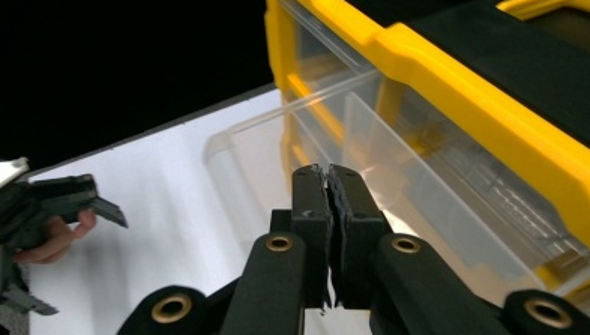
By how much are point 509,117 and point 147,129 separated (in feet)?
3.847

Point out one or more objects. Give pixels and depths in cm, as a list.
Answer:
- organizer (499, 54): 13.9 cm

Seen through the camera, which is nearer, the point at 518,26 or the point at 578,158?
the point at 578,158

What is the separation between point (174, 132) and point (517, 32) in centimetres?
51.6

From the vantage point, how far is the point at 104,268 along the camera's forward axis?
41.9 centimetres

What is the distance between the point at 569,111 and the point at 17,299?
1.272 ft

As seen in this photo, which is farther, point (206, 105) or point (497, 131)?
point (206, 105)

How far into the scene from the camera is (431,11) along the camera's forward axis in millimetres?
181

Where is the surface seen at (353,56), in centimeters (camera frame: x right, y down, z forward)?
(3.3, -6.3, 18.4)

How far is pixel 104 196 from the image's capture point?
489 millimetres

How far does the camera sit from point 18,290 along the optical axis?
0.275 m

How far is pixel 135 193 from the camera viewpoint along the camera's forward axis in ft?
1.604

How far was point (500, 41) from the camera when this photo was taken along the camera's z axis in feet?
0.479

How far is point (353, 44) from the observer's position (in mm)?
175

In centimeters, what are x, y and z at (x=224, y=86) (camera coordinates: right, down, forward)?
(-24.3, -27.9, 111.7)

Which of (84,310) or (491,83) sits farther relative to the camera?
(84,310)

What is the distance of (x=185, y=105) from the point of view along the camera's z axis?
3.633ft

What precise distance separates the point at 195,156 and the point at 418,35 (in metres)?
0.438
